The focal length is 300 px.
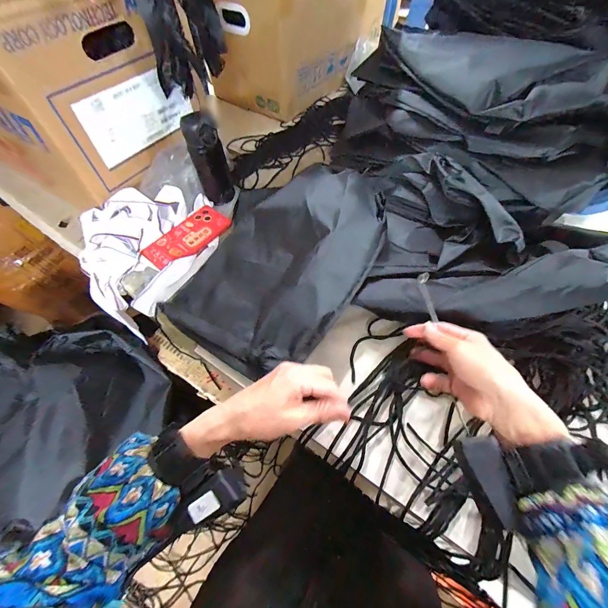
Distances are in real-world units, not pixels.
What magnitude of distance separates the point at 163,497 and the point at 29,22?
1.853 ft

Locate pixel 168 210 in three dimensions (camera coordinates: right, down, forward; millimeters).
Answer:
(-256, -178, 562)

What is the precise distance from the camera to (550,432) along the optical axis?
9.58 inches

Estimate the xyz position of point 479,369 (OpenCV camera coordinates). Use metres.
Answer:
(0.168, 0.063, 0.285)

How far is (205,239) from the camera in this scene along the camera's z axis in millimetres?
564

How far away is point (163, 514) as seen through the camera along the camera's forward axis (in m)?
0.265

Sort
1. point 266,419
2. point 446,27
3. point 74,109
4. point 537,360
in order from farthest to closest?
point 446,27 > point 74,109 > point 537,360 > point 266,419

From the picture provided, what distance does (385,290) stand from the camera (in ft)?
1.415

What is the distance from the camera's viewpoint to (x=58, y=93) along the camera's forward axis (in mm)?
414

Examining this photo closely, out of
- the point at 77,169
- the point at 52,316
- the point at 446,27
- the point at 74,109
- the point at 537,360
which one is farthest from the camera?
the point at 52,316

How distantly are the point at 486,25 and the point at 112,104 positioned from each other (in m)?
0.729

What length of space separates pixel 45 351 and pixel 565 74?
1.051m

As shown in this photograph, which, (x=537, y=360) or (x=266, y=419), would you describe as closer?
(x=266, y=419)

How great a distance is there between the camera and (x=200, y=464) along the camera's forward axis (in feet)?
0.904

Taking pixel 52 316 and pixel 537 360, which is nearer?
pixel 537 360

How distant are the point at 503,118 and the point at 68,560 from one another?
72.8 centimetres

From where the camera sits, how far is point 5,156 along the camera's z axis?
0.602m

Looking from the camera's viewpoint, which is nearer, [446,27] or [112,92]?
[112,92]

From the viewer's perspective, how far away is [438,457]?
13.66 inches

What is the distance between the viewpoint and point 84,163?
480 mm

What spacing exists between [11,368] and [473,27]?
125.0cm

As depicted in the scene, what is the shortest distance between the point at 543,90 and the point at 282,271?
0.460 meters

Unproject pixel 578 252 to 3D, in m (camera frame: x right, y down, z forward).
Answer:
(0.327, -0.062, 0.354)
